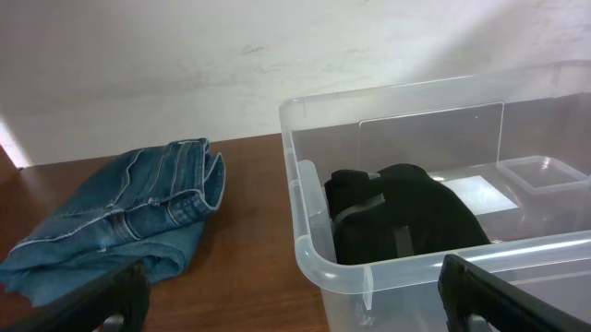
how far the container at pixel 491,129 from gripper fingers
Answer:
414 millimetres
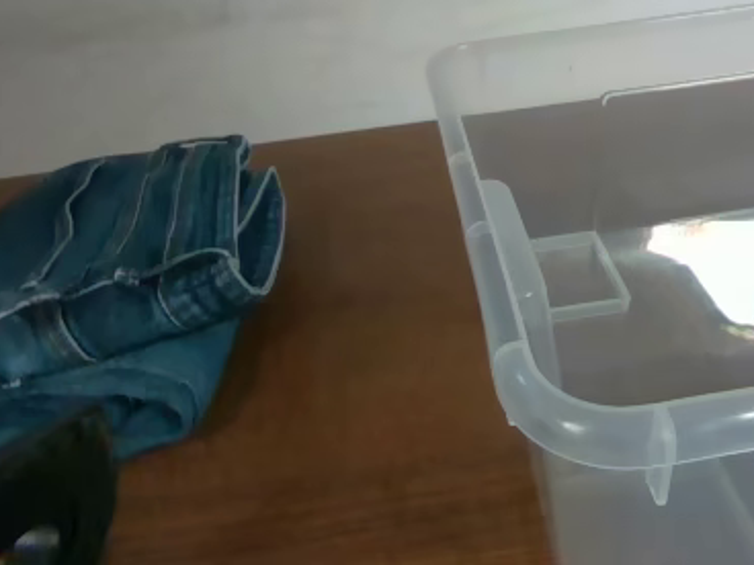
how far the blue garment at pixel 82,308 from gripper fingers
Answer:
279 millimetres
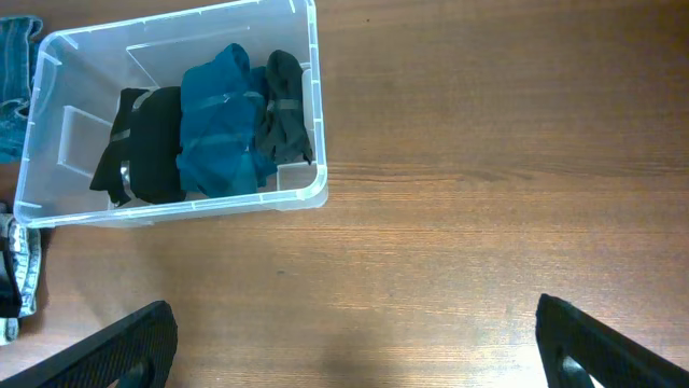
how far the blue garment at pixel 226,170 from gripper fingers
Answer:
425 millimetres
